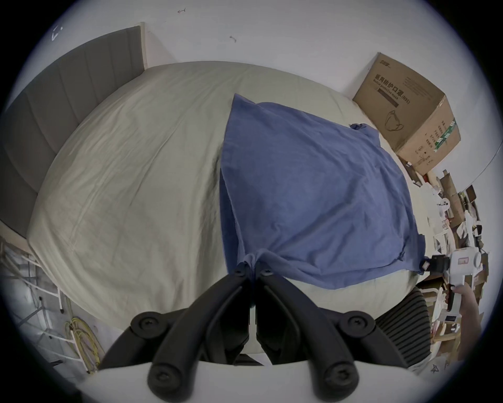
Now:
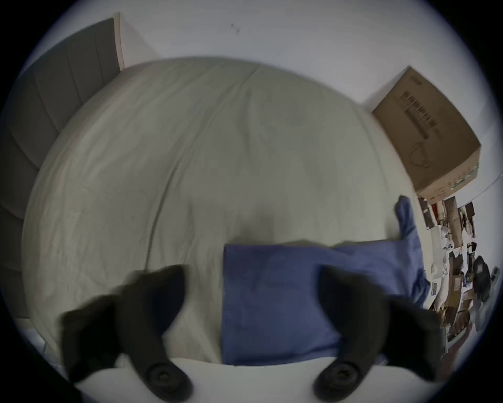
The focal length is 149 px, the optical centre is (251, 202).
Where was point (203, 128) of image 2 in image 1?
[216, 93]
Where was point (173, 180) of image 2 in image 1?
[195, 112]
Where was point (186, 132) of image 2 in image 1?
[204, 95]
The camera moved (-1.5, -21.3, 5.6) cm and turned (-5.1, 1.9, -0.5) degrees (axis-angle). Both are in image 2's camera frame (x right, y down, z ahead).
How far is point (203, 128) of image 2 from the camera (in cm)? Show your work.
Same point in image 1: (216, 93)
Lens distortion: too large to triangulate
Depth by eye ≈ 28.9 cm
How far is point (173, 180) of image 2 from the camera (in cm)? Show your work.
Same point in image 1: (195, 112)
Lens distortion: too large to triangulate
Depth by eye ≈ 22.9 cm
